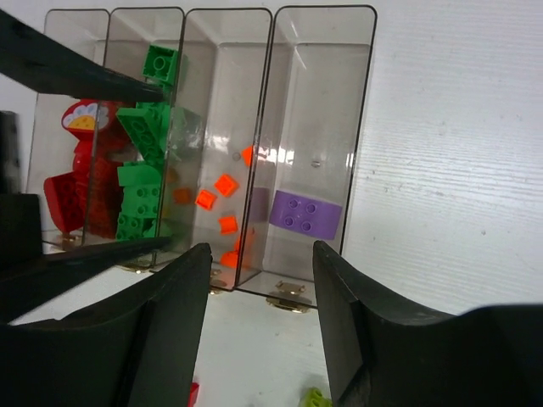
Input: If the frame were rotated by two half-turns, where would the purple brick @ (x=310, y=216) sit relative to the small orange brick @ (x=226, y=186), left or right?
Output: right
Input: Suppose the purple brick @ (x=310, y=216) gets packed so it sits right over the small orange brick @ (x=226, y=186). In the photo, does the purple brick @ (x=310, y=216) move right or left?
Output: left
